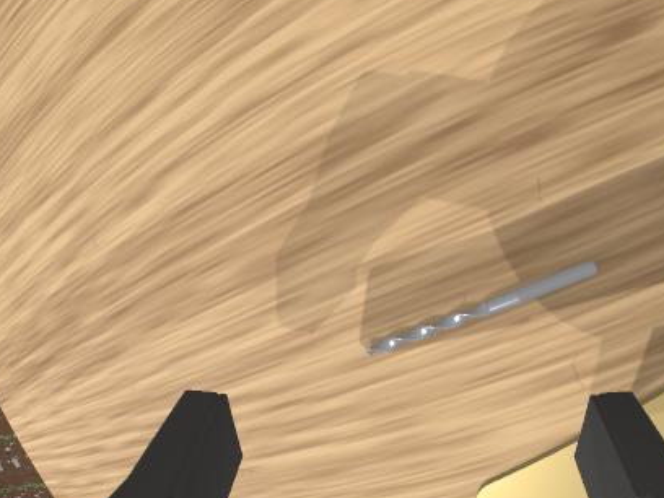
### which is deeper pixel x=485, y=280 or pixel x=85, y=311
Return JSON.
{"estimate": "pixel x=85, y=311"}

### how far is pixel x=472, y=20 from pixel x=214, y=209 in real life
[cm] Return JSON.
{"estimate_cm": 8.2}

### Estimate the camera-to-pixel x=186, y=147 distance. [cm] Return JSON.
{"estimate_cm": 13.5}

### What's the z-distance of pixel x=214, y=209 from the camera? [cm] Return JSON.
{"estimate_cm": 13.5}

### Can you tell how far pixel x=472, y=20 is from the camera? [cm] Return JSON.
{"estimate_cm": 10.1}

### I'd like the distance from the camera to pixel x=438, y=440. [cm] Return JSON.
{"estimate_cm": 12.6}

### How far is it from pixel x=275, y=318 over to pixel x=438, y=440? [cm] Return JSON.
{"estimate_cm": 5.5}

